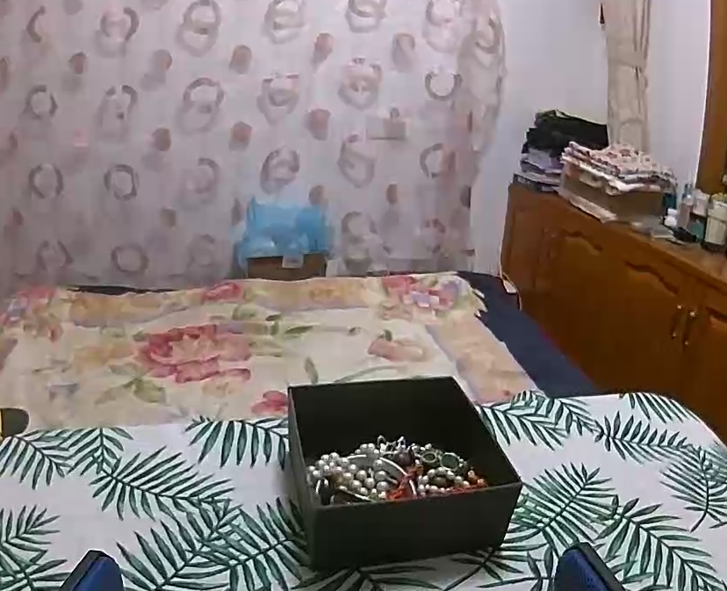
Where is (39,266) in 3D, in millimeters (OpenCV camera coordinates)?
(-1319, -175, 1943)

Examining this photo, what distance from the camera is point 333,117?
2087 mm

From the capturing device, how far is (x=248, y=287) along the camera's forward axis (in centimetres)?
148.7

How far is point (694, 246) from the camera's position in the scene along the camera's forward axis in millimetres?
1563

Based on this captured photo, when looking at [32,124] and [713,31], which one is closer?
[713,31]

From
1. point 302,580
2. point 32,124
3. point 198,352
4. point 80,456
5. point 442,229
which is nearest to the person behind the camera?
point 302,580

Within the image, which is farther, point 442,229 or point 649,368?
point 442,229

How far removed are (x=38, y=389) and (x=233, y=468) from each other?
79.4cm

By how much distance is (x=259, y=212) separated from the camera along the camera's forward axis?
2124mm

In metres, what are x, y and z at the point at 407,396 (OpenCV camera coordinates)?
(0.034, 0.075, 0.400)

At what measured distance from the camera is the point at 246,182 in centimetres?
209.0

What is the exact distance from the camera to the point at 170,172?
1.985 meters

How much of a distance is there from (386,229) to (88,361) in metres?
1.419

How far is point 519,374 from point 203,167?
146.5 cm

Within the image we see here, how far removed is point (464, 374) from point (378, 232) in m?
1.213

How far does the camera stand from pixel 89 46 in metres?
1.728

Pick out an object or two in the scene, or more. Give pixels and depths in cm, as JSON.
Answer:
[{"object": "floral cover", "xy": [219, 348], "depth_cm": 117.8}, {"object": "black open box", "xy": [412, 533], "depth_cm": 29.0}]

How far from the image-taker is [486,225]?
2385mm
